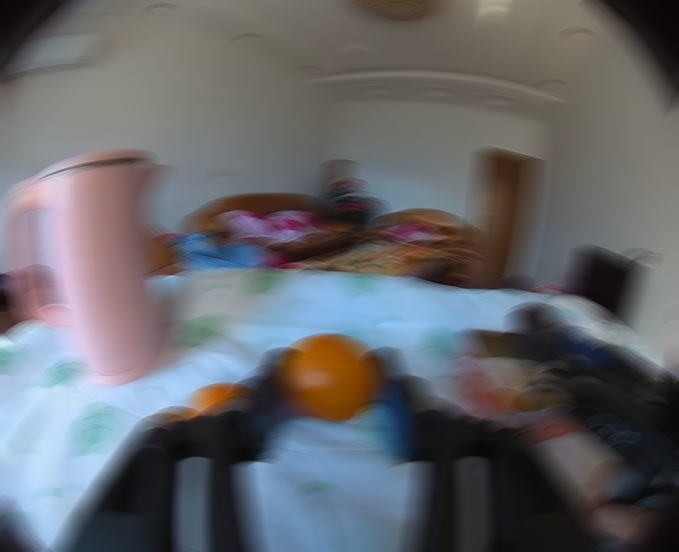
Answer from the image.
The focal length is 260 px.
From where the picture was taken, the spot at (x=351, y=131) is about 4.12 metres away.
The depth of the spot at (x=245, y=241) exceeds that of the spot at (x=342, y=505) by 1.95 metres.
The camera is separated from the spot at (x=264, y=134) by 2.82 metres.
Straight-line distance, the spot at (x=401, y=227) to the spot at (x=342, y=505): 3.61 metres.
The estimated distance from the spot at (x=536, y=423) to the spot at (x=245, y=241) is 2.20 metres.
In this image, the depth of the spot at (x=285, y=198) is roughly 3.19 metres.
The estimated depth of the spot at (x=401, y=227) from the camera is 3.46 metres.
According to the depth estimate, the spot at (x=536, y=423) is 0.15 metres from the camera.
